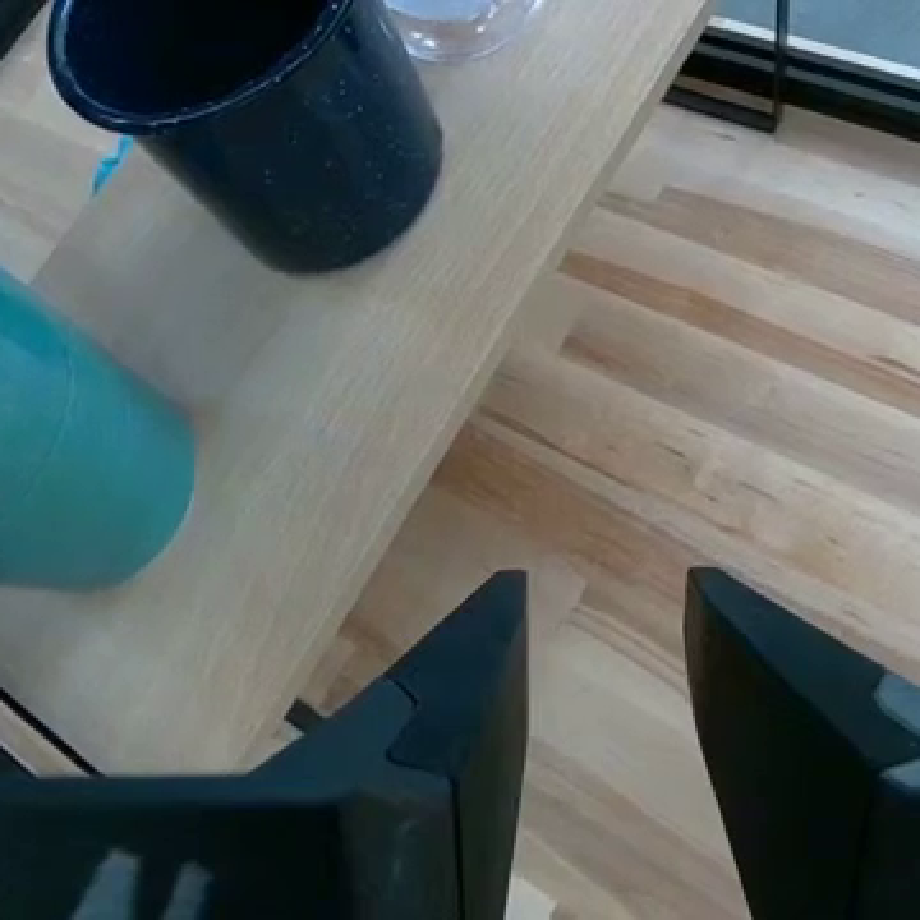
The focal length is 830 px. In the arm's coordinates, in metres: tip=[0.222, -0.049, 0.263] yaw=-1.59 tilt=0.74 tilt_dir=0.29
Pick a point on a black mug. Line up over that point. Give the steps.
Black mug: pixel (256, 116)
Where the gripper would land: (733, 709)
Error right in the picture ≈ -0.102 m
Error up in the picture ≈ 0.142 m
Picture right, in the arm's axes = (cos(yaw), sin(yaw)) = (cos(-1.59), sin(-1.59)) = (-0.019, -1.000)
Picture up, in the arm's axes = (-sin(yaw), cos(yaw)) = (1.000, -0.019)
Move = error right × picture right + error up × picture up = -0.102 × (-0.019, -1.000) + 0.142 × (1.000, -0.019) = (0.144, 0.099) m
Goal = tip + move = (0.222, -0.049) + (0.144, 0.099) = (0.366, 0.050) m
Length of the move = √(0.144² + 0.099²) = 0.175 m
Lined up before moving (within 0.02 m)? 0.175 ≥ 0.02, so no
